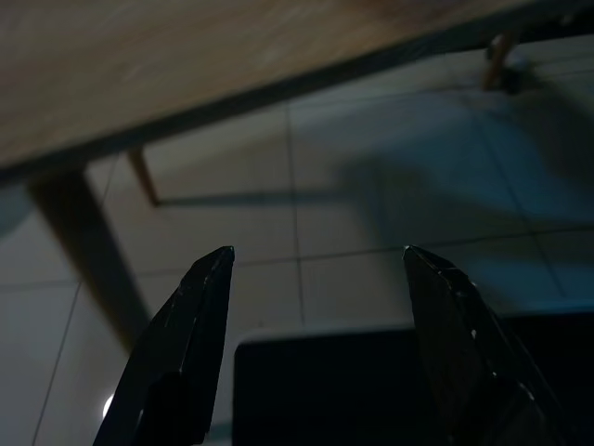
Looking at this photo, what's the depth of the surface at (x=394, y=222)? Reply in plain English.

From the viewpoint of this photo, the surface at (x=394, y=222) is 937 millimetres away.

Looking at this photo, what's the depth of the surface at (x=341, y=51)? Reply in plain English.

From the viewpoint of this photo, the surface at (x=341, y=51) is 193 millimetres away.

Looking at this photo, what's the depth of the surface at (x=185, y=317)? Reply in plain English.

From the viewpoint of this photo, the surface at (x=185, y=317) is 75 millimetres away.

Looking at this photo, what's the depth of the surface at (x=565, y=191)? Reply in plain English.

From the viewpoint of this photo, the surface at (x=565, y=191) is 930 millimetres away.

Looking at this photo, what's the depth of the surface at (x=274, y=303)? Reply in plain English.

From the viewpoint of this photo, the surface at (x=274, y=303) is 857 millimetres away.

Looking at this photo, what's the depth of the surface at (x=324, y=296)? Reply in plain English.

From the viewpoint of this photo, the surface at (x=324, y=296) is 859 millimetres away.

Depth reading at the surface at (x=589, y=179)? Reply in plain English.

The picture puts the surface at (x=589, y=179) at a depth of 939 millimetres.

